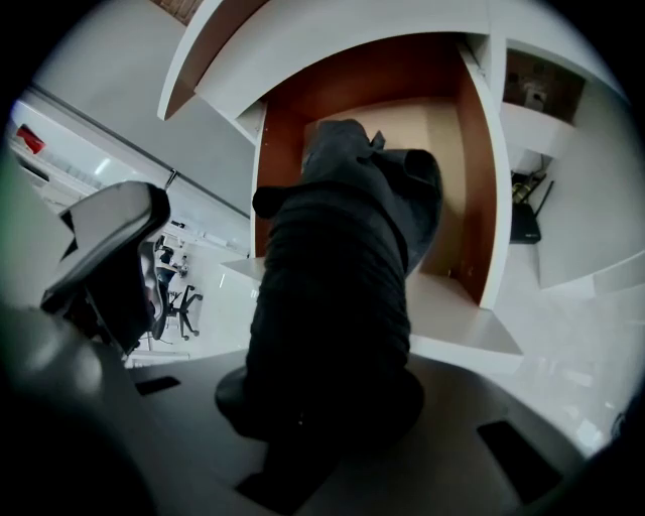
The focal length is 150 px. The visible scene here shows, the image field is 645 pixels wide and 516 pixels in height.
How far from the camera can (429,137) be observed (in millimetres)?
150

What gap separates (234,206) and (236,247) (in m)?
0.65

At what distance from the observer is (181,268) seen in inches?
74.05

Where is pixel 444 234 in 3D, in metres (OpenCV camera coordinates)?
(0.156, -0.033, 0.164)

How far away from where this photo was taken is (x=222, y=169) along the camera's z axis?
40.8cm

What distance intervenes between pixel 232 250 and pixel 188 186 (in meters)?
0.74

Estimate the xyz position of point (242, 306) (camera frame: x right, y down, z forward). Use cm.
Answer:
(-59.9, 34.6, 102.3)

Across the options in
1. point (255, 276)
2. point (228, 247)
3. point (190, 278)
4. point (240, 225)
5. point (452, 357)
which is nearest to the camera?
point (452, 357)

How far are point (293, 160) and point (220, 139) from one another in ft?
1.24

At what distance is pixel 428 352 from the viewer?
2.44 inches

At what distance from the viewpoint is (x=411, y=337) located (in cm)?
7.7

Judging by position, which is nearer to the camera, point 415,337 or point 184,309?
point 415,337

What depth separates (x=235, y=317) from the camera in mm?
1047

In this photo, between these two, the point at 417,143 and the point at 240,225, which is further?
the point at 240,225

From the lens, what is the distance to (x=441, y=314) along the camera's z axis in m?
0.08

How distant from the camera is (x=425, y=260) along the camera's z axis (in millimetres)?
182

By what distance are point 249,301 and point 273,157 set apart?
1.00m
